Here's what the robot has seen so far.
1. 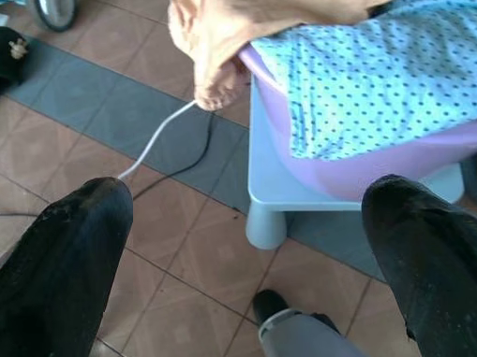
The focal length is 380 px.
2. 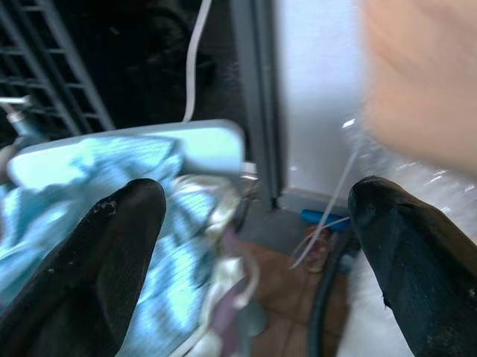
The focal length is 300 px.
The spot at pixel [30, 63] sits ninety-two centimetres from the camera.
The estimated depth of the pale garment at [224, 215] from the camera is thirty-four centimetres.
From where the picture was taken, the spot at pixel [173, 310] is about twenty-seven centimetres away.
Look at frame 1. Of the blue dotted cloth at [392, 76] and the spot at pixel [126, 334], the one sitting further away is the spot at pixel [126, 334].
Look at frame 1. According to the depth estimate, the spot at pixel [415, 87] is twenty-two centimetres from the camera.
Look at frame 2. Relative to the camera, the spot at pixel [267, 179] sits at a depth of ninety-four centimetres.
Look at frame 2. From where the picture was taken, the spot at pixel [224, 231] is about thirty-three centimetres away.
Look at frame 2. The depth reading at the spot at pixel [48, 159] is forty-two centimetres.
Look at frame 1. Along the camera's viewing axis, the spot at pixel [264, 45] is twenty-five centimetres out.
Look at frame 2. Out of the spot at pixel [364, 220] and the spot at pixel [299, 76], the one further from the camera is the spot at pixel [299, 76].
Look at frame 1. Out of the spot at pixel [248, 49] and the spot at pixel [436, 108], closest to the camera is the spot at pixel [436, 108].
